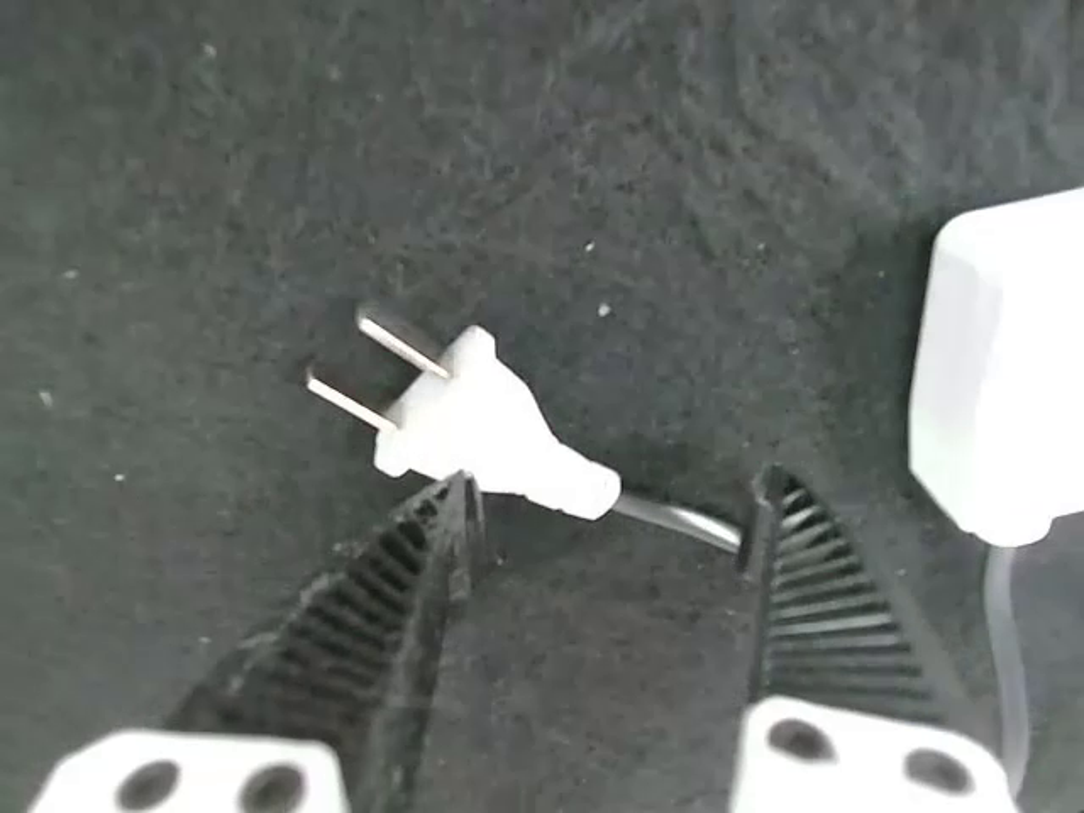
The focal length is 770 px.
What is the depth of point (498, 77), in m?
0.096
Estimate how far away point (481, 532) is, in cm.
12.8
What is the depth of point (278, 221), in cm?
10.1
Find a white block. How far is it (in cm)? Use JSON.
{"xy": [1000, 363], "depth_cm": 11.0}
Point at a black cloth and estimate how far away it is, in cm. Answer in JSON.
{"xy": [204, 168], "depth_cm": 9.7}
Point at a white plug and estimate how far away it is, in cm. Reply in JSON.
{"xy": [466, 425], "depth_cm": 11.4}
